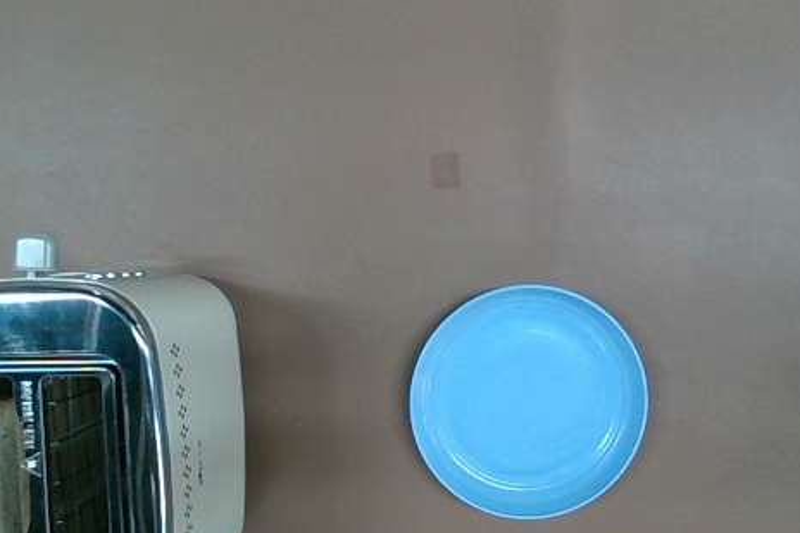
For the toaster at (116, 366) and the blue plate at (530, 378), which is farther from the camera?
The blue plate.
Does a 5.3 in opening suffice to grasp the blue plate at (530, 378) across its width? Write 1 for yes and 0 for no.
0
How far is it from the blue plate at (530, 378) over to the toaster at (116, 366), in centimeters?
32.3 cm.
